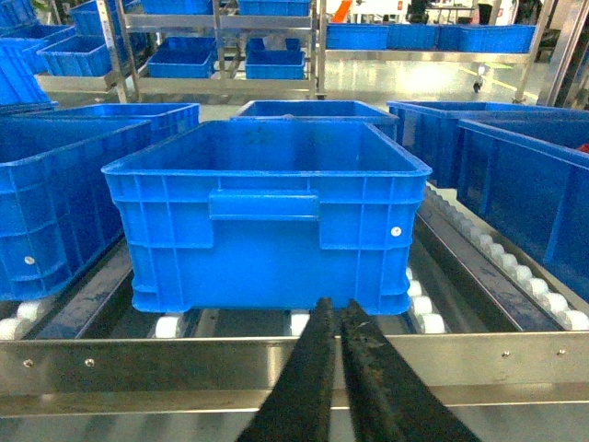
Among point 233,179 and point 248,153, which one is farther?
point 248,153

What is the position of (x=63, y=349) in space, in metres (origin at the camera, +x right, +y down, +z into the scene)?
(-0.227, 0.117, 0.353)

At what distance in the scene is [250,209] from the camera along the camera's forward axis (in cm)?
34.0

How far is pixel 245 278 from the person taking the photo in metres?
0.40

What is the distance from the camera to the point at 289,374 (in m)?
0.07

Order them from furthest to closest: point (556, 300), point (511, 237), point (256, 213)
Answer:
point (511, 237), point (556, 300), point (256, 213)

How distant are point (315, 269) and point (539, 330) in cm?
23.6

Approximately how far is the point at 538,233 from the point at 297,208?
1.310 ft

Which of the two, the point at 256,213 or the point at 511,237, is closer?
the point at 256,213

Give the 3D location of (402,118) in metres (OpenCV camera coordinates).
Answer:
(0.268, -0.286, 0.958)

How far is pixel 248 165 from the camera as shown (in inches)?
30.43

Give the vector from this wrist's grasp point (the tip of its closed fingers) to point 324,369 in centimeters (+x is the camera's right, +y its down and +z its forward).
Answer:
(-0.4, 0.5, -3.0)

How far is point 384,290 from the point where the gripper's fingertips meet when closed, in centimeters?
31.2

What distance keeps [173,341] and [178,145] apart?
300 millimetres

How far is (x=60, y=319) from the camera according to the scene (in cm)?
38.9

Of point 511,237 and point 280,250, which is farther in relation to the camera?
point 511,237

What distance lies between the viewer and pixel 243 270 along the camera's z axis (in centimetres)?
39.3

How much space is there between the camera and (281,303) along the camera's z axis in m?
0.41

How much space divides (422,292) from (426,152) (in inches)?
19.34

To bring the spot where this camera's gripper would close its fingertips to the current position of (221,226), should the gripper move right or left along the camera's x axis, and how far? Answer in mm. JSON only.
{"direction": "left", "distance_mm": 88}

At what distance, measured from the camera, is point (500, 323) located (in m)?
0.41

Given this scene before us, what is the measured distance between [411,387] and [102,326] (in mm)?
425

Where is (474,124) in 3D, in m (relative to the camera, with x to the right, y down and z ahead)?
(0.327, -0.194, 0.688)

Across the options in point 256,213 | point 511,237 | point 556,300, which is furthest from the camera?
point 511,237

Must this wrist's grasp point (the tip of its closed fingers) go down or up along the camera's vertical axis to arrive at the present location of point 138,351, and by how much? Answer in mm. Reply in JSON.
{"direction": "down", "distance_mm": 98}

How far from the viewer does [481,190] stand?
0.69 metres

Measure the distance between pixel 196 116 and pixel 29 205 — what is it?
64.8 cm
